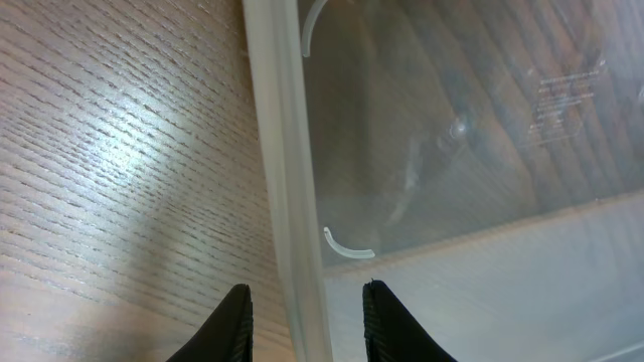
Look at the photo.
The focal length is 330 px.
How far ahead of your fingertips is the container seen at column 450, row 109, counting only the way the gripper faces? Use centimetres. A rough figure will do. Reply in plain English.
Answer: It's 9 centimetres.
Does the extended centerline of the gripper come within 5 centimetres of the container seen at column 450, row 109?
Answer: No.
